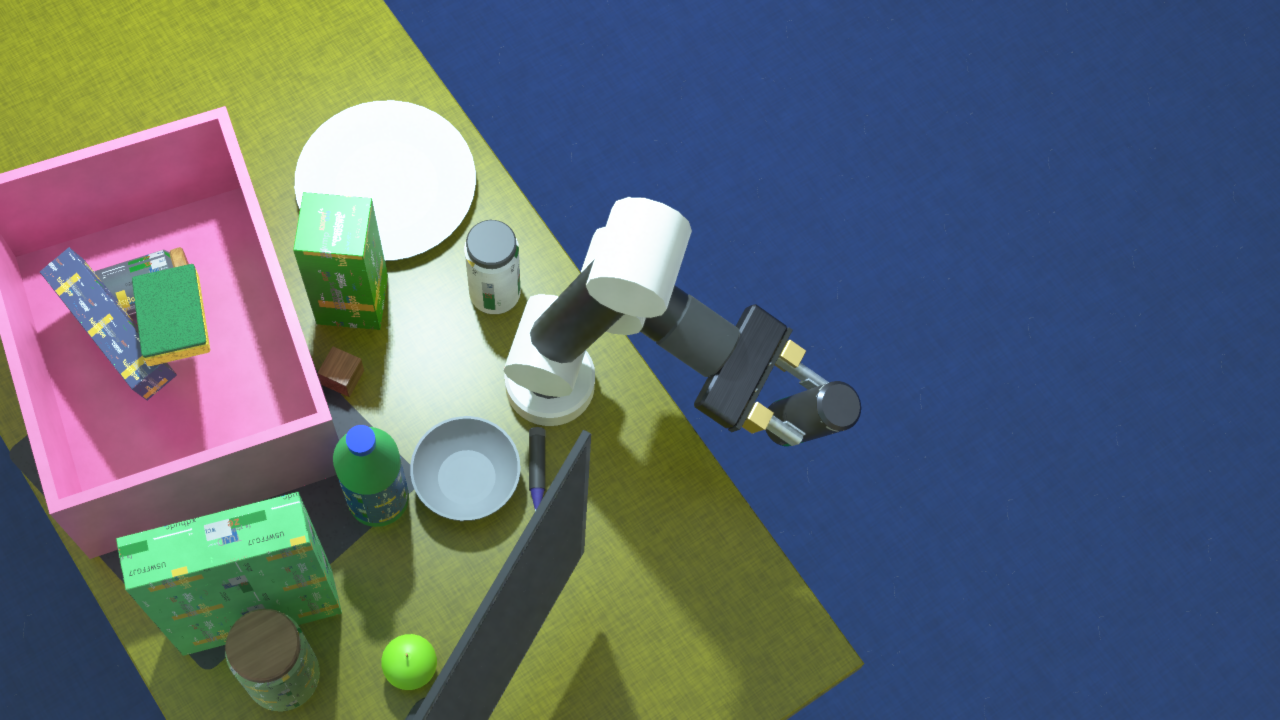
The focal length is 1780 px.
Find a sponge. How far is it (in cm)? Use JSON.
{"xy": [170, 315], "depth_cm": 192.9}
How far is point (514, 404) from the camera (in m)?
2.05
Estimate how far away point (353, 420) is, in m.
2.05
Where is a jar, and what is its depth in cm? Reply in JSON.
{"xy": [492, 266], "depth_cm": 198.8}
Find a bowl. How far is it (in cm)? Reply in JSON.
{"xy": [465, 468], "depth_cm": 203.4}
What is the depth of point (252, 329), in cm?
208.7
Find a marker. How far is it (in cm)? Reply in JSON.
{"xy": [537, 464], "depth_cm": 202.4}
